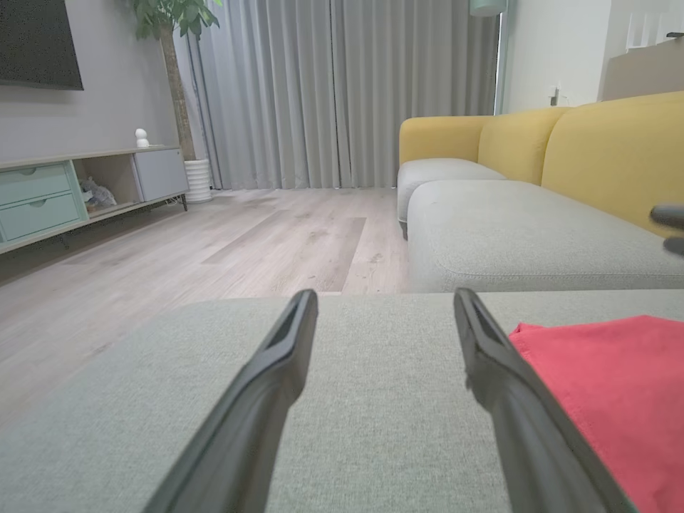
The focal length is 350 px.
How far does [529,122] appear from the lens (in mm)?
1633

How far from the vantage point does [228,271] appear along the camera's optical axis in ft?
5.205

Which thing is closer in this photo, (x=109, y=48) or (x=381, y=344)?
(x=381, y=344)

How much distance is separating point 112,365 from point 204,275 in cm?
125.6

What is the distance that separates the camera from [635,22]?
4.412ft

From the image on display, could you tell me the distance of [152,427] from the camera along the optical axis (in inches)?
10.57

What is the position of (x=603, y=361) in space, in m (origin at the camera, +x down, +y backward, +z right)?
(0.073, -0.217, 0.182)

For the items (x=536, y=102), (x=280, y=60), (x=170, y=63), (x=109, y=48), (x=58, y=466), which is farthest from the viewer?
(x=280, y=60)

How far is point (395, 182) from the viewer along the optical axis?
3.589m

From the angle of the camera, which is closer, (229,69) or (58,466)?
(58,466)

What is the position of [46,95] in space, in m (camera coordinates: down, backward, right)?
(-0.901, -2.086, -1.645)

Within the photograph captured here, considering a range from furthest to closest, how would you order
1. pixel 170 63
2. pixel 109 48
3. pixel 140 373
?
pixel 170 63 > pixel 109 48 > pixel 140 373

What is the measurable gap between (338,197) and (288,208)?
0.563 metres

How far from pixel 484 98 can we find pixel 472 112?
0.164 meters

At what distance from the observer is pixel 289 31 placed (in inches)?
130.04

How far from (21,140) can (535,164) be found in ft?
8.495

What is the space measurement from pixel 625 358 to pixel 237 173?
391.9 cm

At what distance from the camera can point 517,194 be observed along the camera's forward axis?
1.076 metres

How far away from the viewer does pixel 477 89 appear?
3.201 metres

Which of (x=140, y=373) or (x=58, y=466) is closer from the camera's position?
(x=58, y=466)

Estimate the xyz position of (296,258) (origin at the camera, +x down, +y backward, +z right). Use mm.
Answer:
(13, -1693, -214)

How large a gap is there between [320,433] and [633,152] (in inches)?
43.19

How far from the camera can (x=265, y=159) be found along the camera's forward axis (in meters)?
3.719
